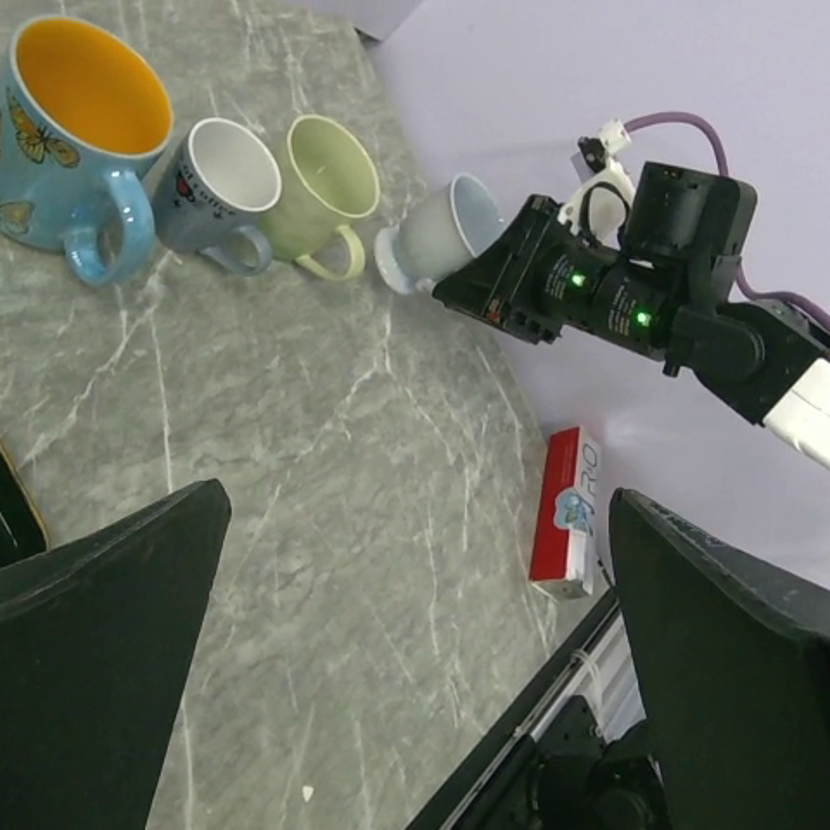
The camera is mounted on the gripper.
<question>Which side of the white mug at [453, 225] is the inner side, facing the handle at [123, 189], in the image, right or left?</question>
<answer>left</answer>
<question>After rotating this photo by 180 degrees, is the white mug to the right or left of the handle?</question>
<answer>left</answer>
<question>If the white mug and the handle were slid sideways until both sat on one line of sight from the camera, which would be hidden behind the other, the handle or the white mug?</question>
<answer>the white mug</answer>
